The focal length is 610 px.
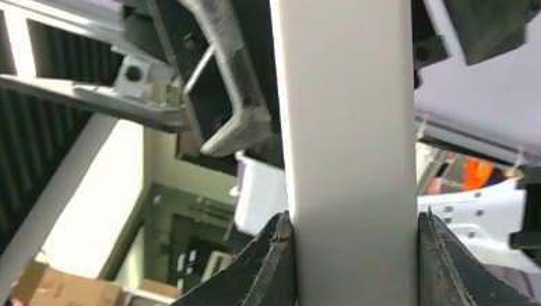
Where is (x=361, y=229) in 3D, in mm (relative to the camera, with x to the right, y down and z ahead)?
(21, 18, 139)

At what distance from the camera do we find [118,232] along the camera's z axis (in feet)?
12.537

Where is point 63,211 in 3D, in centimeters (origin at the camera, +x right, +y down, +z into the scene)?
(-120.1, 34.9, 380.9)

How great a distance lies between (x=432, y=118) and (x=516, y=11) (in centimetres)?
68.7

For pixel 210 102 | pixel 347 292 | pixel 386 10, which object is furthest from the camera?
pixel 210 102

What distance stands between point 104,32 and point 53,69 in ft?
10.158

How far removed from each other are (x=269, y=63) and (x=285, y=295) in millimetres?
108

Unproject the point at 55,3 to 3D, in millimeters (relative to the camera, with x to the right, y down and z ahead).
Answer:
(-272, -193, 828)

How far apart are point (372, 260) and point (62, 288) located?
366.7cm

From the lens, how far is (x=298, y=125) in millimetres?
133

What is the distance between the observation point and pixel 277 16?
0.128 meters

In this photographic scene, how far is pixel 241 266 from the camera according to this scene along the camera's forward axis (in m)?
0.108

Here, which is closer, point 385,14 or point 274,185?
point 385,14

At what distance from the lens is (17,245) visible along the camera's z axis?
12.258ft

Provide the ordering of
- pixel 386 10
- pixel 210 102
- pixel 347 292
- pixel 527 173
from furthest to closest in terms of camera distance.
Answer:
1. pixel 527 173
2. pixel 210 102
3. pixel 347 292
4. pixel 386 10

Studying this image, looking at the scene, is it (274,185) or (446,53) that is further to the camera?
(274,185)

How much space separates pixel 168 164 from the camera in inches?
152.88

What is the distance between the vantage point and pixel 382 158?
132mm

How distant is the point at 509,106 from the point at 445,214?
37.4cm

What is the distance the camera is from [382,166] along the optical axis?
13.3 cm

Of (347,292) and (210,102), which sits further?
(210,102)

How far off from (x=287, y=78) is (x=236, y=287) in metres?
0.050

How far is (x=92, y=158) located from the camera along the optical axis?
12.691 ft
